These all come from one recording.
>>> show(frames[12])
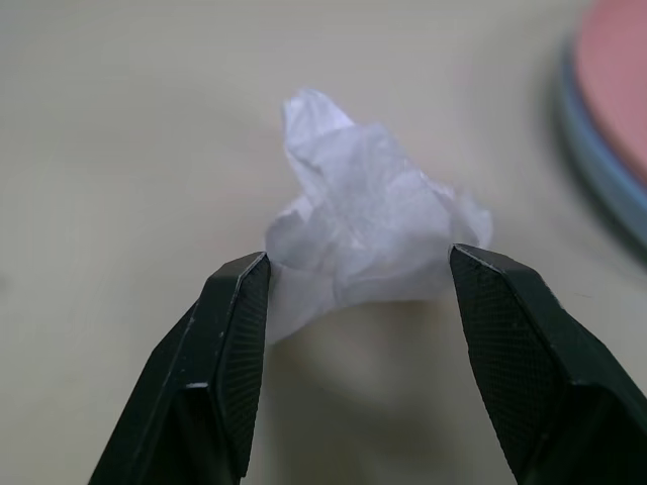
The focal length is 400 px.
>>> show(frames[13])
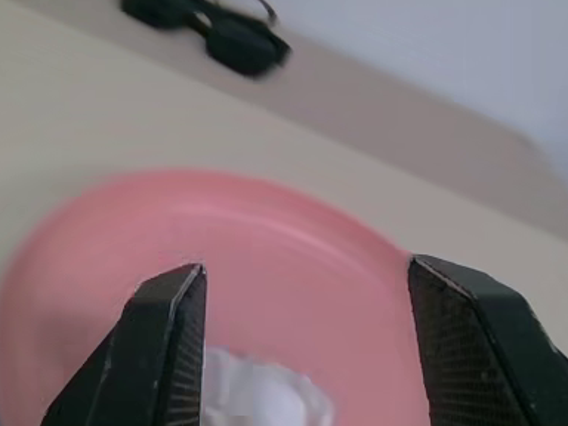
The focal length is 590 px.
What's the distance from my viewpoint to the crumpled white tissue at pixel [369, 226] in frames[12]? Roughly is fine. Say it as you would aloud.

Four inches

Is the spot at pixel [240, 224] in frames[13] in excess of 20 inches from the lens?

No

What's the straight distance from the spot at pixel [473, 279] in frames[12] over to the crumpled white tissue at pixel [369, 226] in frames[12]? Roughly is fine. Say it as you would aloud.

One inch

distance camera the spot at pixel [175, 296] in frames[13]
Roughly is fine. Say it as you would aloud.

Three inches

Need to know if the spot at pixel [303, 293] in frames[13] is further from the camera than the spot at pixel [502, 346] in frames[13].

Yes

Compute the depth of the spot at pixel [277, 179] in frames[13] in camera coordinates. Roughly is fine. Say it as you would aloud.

Fourteen inches

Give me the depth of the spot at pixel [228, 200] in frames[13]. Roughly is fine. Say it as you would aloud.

Eleven inches

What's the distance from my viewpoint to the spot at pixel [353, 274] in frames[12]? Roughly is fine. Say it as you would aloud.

Four inches

